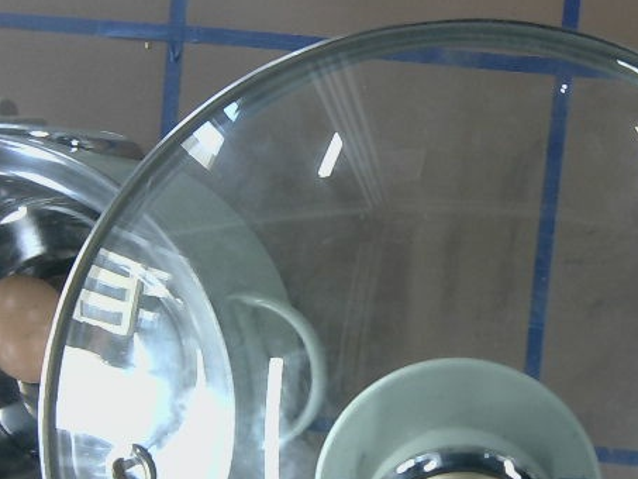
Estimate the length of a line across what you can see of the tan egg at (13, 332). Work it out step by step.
True size ≈ 5.3 cm
Edges: (4, 373), (26, 276)
Size in pixels = √((26 - 4)² + (373 - 276)²) = 99 px
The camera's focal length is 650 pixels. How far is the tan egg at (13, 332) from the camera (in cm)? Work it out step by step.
Depth = focal length × true size / size in pixels = 650 × 5.3 / 99 = 34.8 cm
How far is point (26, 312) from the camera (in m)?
0.348
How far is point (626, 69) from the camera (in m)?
0.189
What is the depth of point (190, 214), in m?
0.197
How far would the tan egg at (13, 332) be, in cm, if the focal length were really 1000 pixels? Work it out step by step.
Depth = focal length × true size / size in pixels = 1000 × 5.3 / 99 = 53.5 cm
